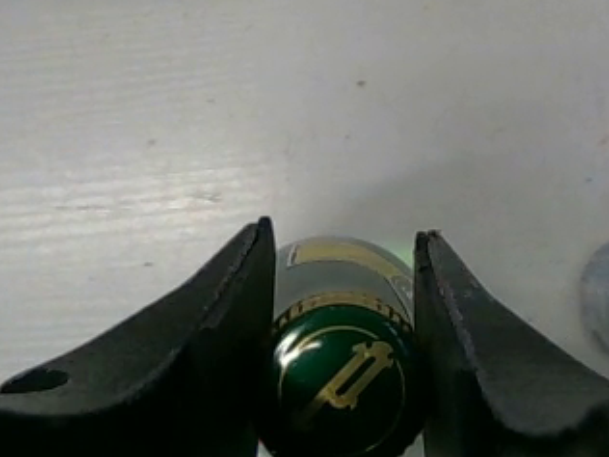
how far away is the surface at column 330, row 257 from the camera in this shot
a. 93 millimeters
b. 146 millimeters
b. 146 millimeters
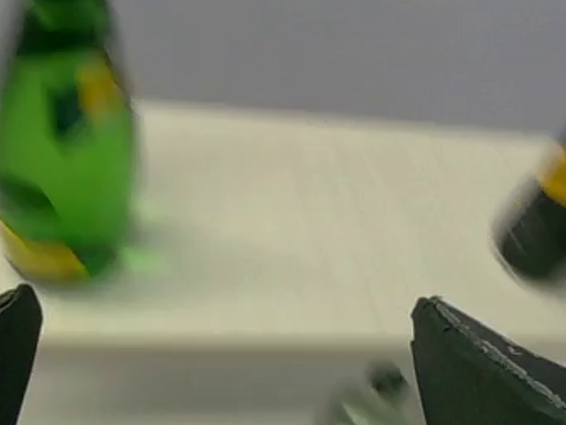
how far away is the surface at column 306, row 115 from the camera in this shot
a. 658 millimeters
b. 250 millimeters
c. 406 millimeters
a. 658 millimeters
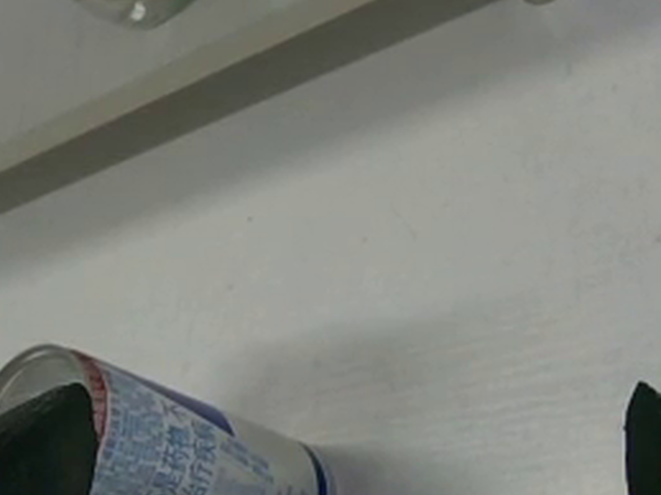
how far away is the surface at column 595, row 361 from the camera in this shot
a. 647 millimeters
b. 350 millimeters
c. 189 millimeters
b. 350 millimeters
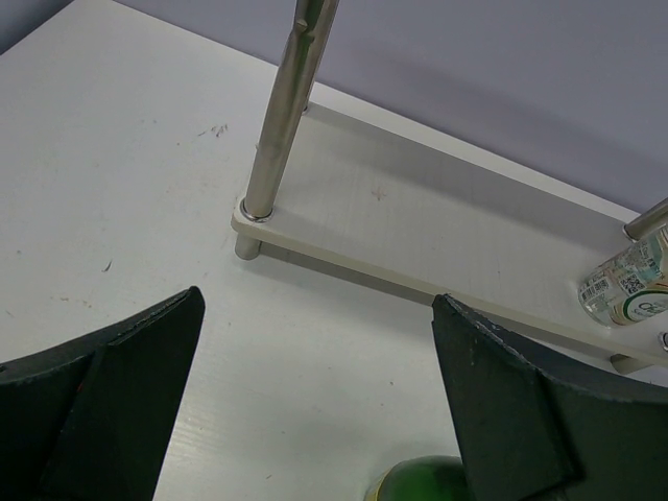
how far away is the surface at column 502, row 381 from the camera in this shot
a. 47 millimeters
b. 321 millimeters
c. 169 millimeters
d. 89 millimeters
d. 89 millimeters
